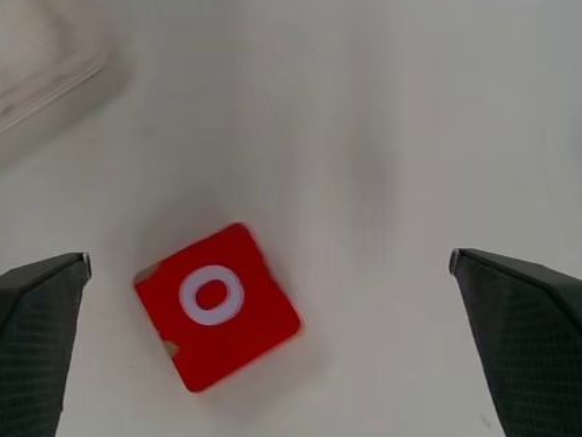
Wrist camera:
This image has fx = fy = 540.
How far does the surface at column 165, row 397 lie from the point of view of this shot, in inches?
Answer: 4.7 in
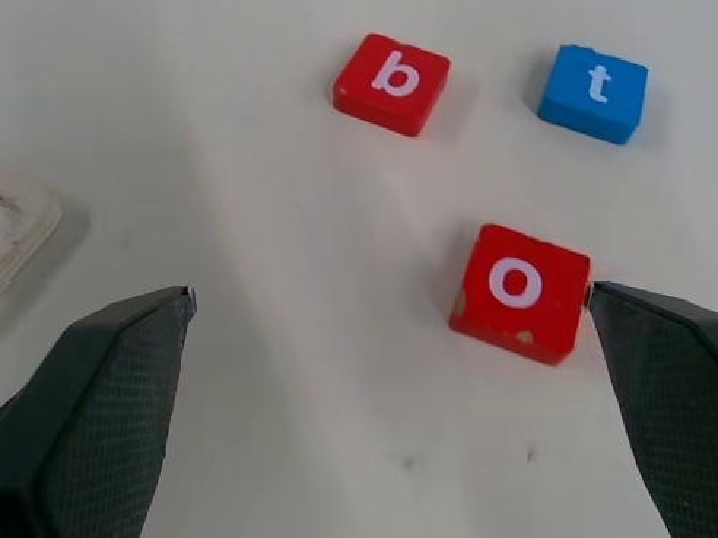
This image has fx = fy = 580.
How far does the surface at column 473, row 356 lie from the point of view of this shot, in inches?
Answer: 5.8 in
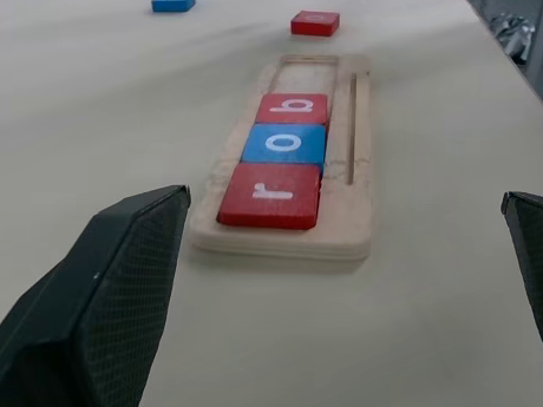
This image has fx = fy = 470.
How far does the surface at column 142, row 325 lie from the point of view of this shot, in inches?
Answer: 3.0 in
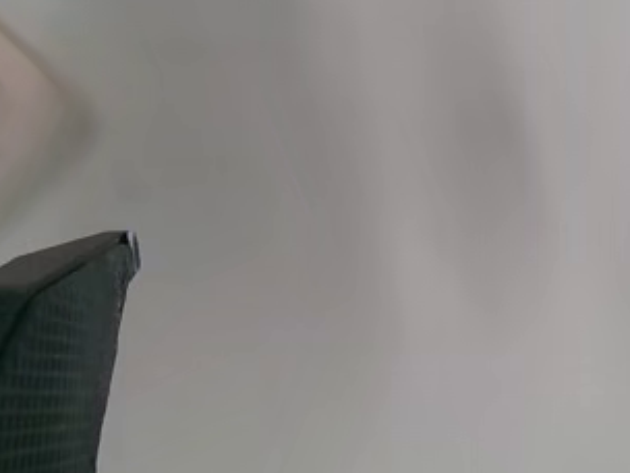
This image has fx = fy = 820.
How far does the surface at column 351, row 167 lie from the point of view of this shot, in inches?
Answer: 6.2 in
